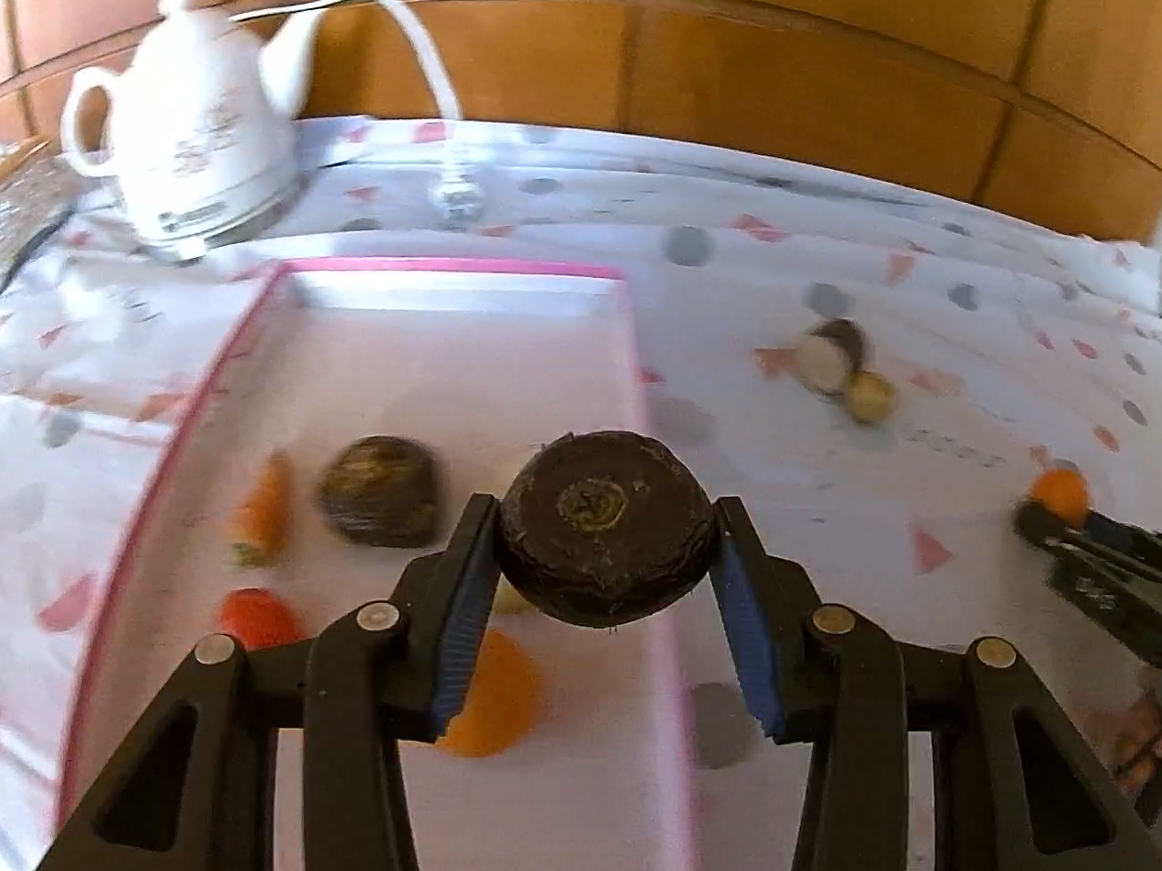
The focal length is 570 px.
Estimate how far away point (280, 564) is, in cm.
17.2
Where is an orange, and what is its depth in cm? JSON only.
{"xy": [503, 699], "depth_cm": 12.6}
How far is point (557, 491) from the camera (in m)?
0.106
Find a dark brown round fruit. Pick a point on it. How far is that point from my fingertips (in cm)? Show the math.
Where the fingertips would meet: at (601, 505), depth ≈ 13.1 cm
Dark brown round fruit: at (605, 533), depth ≈ 10.0 cm
Forward = object depth - fingertip depth = 10.0 - 13.1 = -3.1 cm
Right of the fingertips ≈ 0.1 cm
Down from the fingertips ≈ -0.3 cm
Total distance = sqrt(forward^2 + right^2 + down^2) = sqrt((-3.1)^2 + 0.1^2 + (-0.3)^2) = 3.1 cm
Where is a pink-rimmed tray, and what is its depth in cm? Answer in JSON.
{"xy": [482, 360], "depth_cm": 26.4}
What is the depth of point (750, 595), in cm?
8.3
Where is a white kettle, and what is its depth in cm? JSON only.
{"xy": [202, 132], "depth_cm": 27.7}
